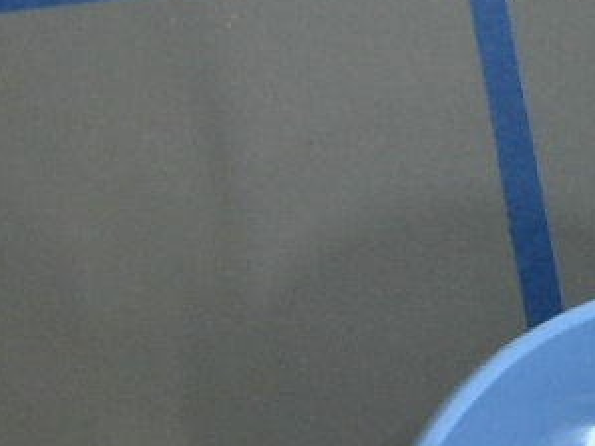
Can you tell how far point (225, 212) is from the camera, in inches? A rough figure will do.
9

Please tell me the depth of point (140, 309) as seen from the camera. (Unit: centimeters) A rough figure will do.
22

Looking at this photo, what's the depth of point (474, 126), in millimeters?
228

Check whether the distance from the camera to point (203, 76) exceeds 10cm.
yep

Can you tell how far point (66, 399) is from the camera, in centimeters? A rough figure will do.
22

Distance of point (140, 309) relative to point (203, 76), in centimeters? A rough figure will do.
6

